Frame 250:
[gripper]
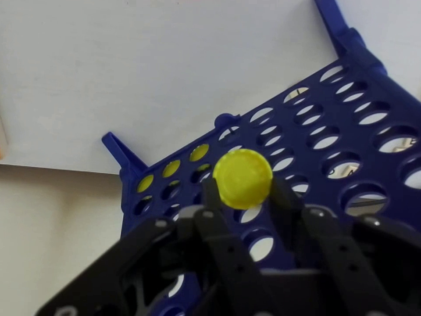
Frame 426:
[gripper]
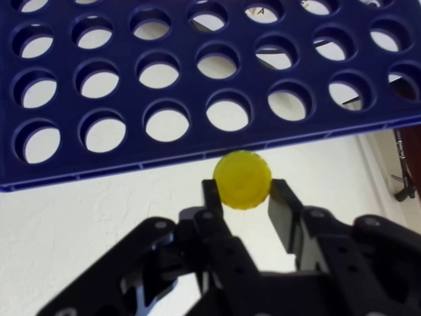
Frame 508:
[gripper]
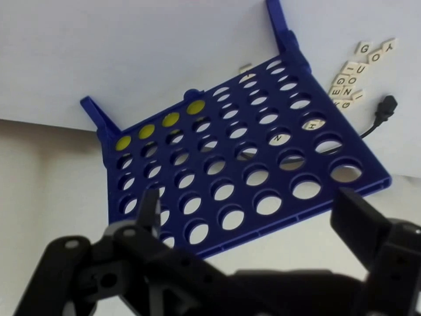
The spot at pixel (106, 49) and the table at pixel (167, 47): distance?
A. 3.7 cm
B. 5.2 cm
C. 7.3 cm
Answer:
C.
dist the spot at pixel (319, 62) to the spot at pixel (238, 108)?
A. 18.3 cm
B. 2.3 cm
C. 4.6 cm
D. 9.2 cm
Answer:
A.
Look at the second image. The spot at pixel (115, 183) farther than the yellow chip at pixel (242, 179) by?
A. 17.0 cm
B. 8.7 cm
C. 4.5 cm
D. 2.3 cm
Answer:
A.
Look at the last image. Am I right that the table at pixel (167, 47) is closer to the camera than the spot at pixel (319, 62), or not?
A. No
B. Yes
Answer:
B.
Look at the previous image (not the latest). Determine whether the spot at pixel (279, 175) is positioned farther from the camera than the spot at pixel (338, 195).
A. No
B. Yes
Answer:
A.
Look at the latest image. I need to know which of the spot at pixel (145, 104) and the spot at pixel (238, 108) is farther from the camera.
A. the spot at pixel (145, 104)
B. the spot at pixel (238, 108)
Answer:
A.
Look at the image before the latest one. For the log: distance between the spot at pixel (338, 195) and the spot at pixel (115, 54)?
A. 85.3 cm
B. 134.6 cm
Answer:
A.
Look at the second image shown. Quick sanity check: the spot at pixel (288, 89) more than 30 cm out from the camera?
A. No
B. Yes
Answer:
A.
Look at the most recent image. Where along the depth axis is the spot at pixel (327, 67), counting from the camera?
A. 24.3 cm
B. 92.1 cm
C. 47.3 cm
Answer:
C.
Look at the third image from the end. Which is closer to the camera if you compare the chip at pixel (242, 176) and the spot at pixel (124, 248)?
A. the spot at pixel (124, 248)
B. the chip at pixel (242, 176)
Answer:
A.
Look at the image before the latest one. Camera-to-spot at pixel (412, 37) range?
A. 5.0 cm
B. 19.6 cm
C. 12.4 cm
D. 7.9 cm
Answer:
B.
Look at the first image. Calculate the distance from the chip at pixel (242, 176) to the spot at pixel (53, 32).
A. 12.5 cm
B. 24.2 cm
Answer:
B.
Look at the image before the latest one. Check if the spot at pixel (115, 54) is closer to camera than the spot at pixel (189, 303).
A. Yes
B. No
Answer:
A.
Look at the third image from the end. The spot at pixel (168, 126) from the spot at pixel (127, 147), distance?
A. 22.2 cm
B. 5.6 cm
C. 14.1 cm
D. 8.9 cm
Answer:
B.
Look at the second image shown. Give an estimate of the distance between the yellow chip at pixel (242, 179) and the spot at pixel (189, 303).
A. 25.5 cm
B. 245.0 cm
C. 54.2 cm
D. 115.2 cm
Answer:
A.
